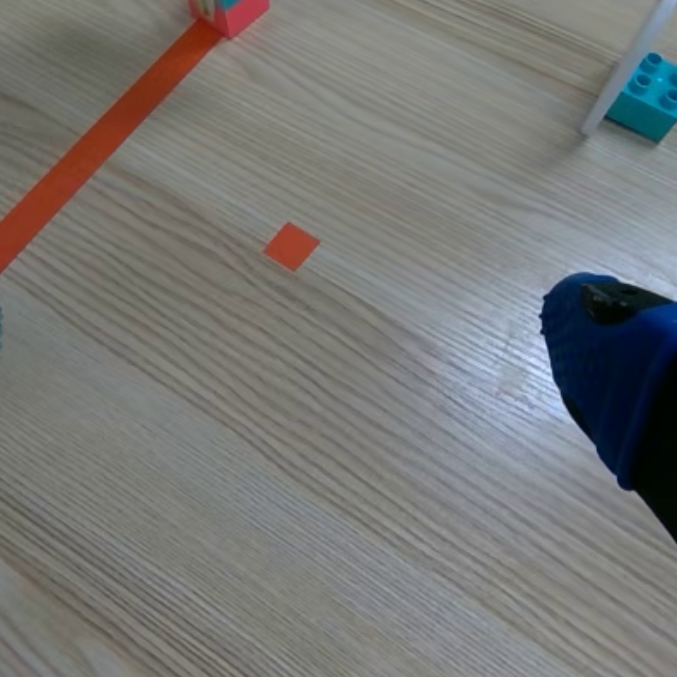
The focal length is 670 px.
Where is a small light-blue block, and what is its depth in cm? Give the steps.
Pixel: (652, 103)
Opposite edges: (636, 130), (669, 64)
Span in pixels = √((669 − 636)² + (130 − 64)²) = 74 px
Actual span ≈ 3.5 cm
Depth = focal length × actual span ÷ span in pixels = 670 × 3.5 ÷ 74 = 31.7 cm
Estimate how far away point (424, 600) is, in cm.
25.4
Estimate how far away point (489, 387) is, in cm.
29.0
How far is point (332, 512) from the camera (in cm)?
26.8
